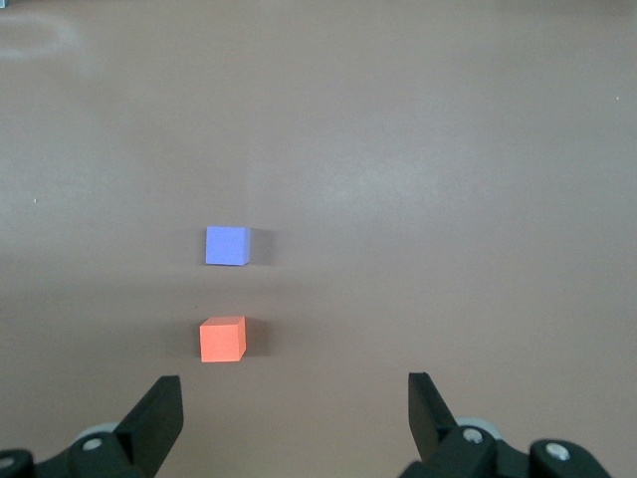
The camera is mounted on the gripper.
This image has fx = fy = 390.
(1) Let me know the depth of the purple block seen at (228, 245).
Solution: 0.619m
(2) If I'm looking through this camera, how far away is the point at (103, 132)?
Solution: 0.666m
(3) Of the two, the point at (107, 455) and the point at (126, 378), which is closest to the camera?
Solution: the point at (107, 455)
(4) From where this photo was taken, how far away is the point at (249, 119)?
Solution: 0.664m
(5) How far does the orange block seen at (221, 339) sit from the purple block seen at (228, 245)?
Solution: 0.153m
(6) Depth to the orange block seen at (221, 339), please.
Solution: 0.625m
